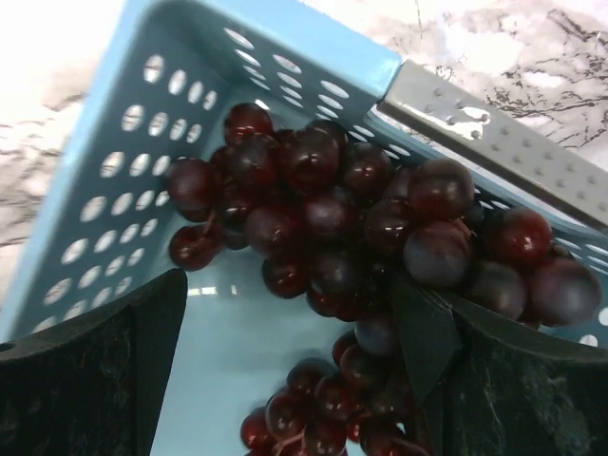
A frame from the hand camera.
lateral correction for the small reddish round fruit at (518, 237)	right
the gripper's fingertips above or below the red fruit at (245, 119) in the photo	below
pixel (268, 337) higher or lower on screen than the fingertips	lower
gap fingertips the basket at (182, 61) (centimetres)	8.4
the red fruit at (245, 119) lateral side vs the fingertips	left
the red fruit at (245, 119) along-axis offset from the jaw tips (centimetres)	4.0
